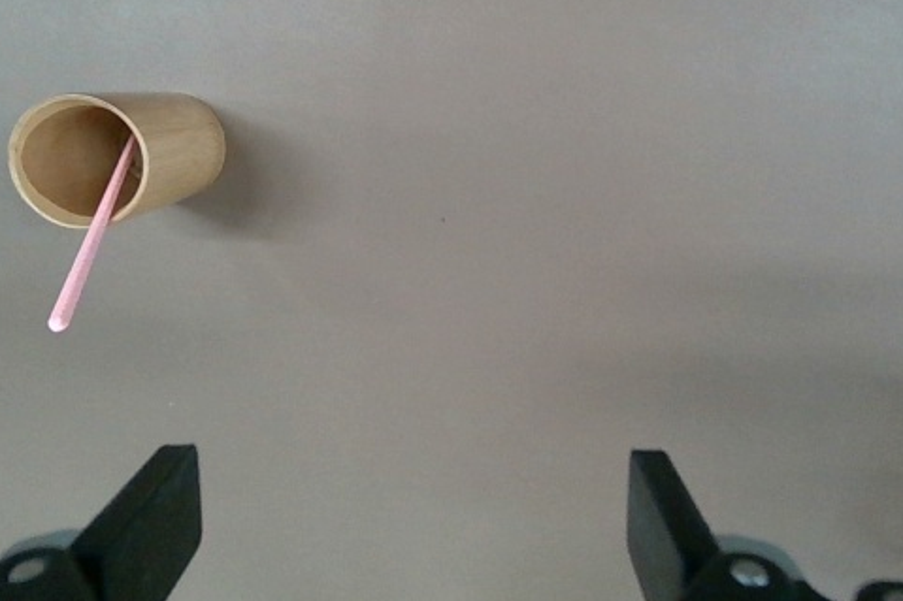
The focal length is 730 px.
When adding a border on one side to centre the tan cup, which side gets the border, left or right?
left
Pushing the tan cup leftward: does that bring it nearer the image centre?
no
